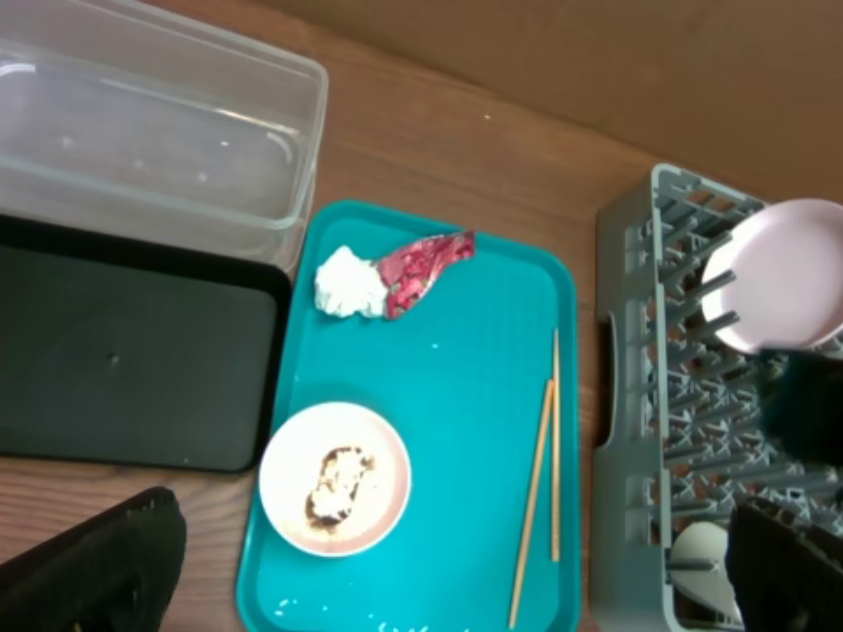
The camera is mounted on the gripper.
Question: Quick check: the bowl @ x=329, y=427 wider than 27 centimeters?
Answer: Nope.

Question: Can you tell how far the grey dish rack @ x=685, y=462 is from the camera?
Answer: 62.4 centimeters.

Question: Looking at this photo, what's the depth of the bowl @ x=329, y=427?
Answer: Depth: 48.5 centimeters.

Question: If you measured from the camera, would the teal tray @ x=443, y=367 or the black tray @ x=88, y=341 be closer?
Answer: The closer one is the black tray.

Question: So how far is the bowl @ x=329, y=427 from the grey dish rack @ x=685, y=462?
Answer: 39.1 centimeters or so.

